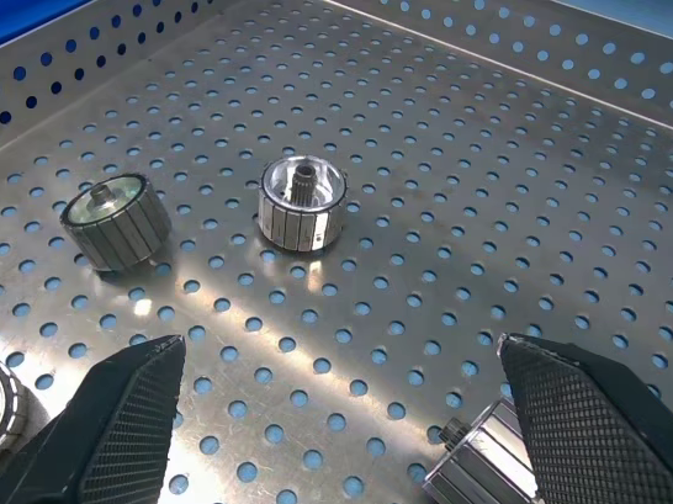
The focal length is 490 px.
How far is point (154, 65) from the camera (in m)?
0.297
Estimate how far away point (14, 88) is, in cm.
23.8
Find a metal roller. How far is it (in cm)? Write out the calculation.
Position in the image: (116, 221)
Edge pixels: (79, 246), (158, 199)
Size in the image = sqrt((158 - 79)**2 + (246 - 199)**2) = 92 px
Physical size ~ 3.7 cm
Distance = focal length * physical size / size in the image = 490 * 3.7 / 92 = 19.7 cm
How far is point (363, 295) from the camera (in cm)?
21.4
